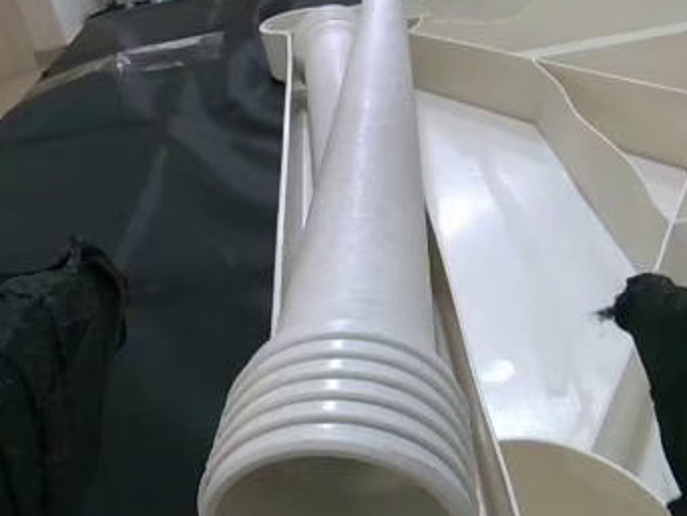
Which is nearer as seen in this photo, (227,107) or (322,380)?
(322,380)

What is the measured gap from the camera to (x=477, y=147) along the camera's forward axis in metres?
0.365

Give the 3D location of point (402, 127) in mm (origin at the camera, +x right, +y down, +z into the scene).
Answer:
(17, -36, 227)

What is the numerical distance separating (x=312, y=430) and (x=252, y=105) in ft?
1.307

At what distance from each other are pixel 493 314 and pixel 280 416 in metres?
0.156

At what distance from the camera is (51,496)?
79 millimetres

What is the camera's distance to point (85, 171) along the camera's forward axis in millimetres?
448

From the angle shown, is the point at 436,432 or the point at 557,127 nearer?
the point at 436,432

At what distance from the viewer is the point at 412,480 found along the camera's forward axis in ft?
0.345

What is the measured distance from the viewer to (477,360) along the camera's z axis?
235mm

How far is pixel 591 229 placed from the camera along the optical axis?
0.291 metres

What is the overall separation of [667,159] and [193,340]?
194 mm

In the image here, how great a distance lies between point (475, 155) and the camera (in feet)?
1.177

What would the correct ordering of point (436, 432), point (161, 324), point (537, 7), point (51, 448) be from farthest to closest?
point (537, 7) → point (161, 324) → point (436, 432) → point (51, 448)

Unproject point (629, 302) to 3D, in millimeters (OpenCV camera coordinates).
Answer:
(36, 5, 105)

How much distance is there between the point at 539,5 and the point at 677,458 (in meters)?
0.413

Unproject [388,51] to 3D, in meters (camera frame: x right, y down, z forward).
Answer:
(0.017, -0.079, 0.309)

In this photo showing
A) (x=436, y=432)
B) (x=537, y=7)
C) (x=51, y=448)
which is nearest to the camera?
(x=51, y=448)

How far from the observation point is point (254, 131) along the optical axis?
448 millimetres

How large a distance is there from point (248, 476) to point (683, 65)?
0.320 metres

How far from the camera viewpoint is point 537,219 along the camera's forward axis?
0.302 m

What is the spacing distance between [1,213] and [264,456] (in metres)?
0.360
